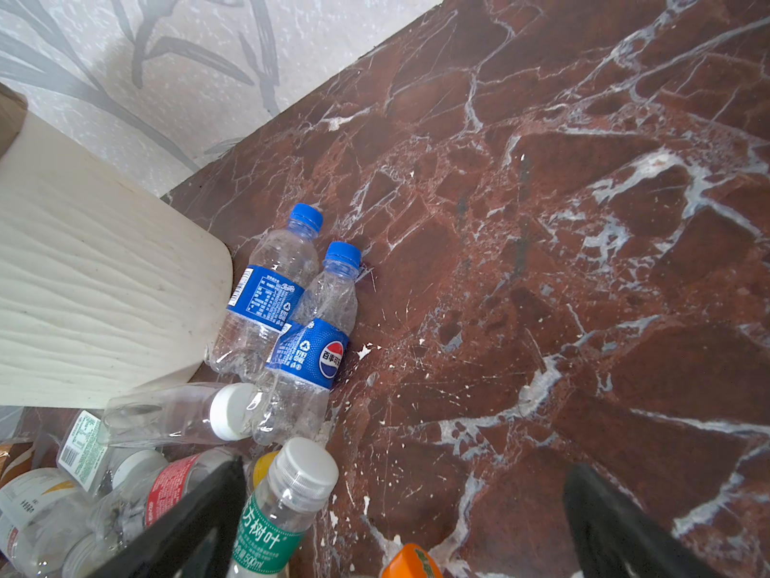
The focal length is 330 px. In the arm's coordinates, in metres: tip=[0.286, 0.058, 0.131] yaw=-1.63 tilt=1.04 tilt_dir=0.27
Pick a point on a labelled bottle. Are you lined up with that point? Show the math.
Labelled bottle: pixel (281, 269)
Going straight down, the gripper lands at: (497, 475)
Offset right in the picture ≈ -0.154 m
Offset up in the picture ≈ 0.150 m
Picture right, in the arm's axes = (cos(yaw), sin(yaw)) = (cos(-1.63), sin(-1.63)) = (-0.059, -0.998)
Picture up, in the arm's axes = (-sin(yaw), cos(yaw)) = (0.998, -0.059)
Move = offset right * picture right + offset up * picture up = -0.154 * (-0.059, -0.998) + 0.150 * (0.998, -0.059) = (0.159, 0.145) m
Target = tip + move = (0.286, 0.058) + (0.159, 0.145) = (0.445, 0.203) m
Length of the move = sqrt(0.159^2 + 0.145^2) = 0.215 m
Lined up (within 0.02 m)? 0.215 >= 0.02, so no
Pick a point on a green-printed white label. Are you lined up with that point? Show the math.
Green-printed white label: pixel (265, 546)
Going straight down, the gripper lands at: (497, 475)
Offset right in the picture ≈ -0.129 m
Offset up in the picture ≈ -0.034 m
Picture right, in the arm's axes = (cos(yaw), sin(yaw)) = (cos(-1.63), sin(-1.63)) = (-0.059, -0.998)
Picture up, in the arm's axes = (-sin(yaw), cos(yaw)) = (0.998, -0.059)
Move = offset right * picture right + offset up * picture up = -0.129 * (-0.059, -0.998) + (-0.034) * (0.998, -0.059) = (-0.026, 0.131) m
Target = tip + move = (0.286, 0.058) + (-0.026, 0.131) = (0.260, 0.189) m
Length of the move = sqrt((-0.026)^2 + 0.131^2) = 0.134 m
Lined up (within 0.02 m)? 0.134 >= 0.02, so no
